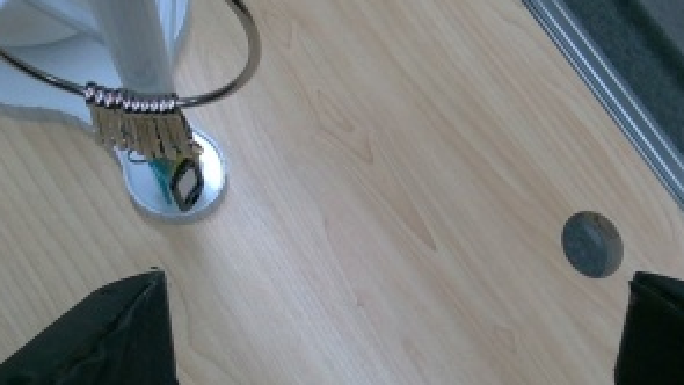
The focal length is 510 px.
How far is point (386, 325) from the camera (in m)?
0.313
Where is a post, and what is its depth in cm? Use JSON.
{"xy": [133, 35], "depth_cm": 16.7}
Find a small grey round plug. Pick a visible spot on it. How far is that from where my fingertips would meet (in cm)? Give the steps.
Where the fingertips would meet: at (391, 288), depth ≈ 11.2 cm
Small grey round plug: at (592, 244), depth ≈ 36.2 cm
Ahead = object depth - fingertip depth = 36.2 - 11.2 = 25.0 cm
Right of the fingertips ≈ 16.5 cm
Down from the fingertips ≈ -1.7 cm
Straight-line distance = √(ahead² + right² + down²) = √(25.0² + 16.5² + (-1.7)²) = 30.0 cm
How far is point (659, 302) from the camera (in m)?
0.081
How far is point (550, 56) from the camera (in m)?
0.387
